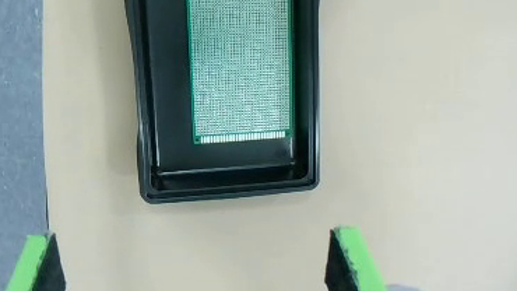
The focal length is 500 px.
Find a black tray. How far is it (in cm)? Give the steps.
Pixel: (180, 168)
Endpoints: (136, 75), (317, 63)
Span in the image = sqrt((317 - 136)**2 + (75 - 63)**2) = 181 px
Real span ~ 13.1 cm
Distance from the camera = focal length * real span / span in the image = 500 * 13.1 / 181 = 36.2 cm
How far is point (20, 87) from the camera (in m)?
1.256
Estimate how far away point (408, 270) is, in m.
0.443
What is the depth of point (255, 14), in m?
0.379
